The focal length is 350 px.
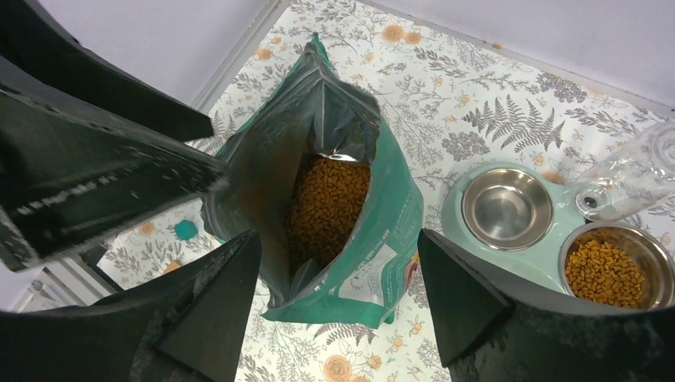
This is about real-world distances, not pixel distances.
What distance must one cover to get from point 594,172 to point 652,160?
0.06 metres

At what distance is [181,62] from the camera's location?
68.1 centimetres

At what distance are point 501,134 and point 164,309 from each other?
0.59 meters

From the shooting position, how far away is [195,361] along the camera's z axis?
0.08m

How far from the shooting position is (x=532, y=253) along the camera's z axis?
45.3 cm

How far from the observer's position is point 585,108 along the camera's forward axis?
1.801 ft

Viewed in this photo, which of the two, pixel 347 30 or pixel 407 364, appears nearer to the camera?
pixel 407 364

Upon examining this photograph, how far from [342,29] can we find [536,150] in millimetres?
422

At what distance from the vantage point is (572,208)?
461mm

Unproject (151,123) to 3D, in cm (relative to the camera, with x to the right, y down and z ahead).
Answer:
(-11.2, -4.2, 20.3)

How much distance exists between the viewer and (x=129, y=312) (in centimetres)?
6.2

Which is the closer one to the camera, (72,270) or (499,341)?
(499,341)

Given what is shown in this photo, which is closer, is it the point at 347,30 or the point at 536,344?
the point at 536,344

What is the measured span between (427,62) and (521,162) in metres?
0.24

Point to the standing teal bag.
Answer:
(382, 262)

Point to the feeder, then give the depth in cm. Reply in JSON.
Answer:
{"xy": [452, 208], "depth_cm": 49.9}

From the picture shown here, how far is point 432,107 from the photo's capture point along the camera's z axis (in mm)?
597

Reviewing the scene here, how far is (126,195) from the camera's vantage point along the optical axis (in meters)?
0.14

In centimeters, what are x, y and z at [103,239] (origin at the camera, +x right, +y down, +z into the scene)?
(-9.8, 1.9, 14.1)
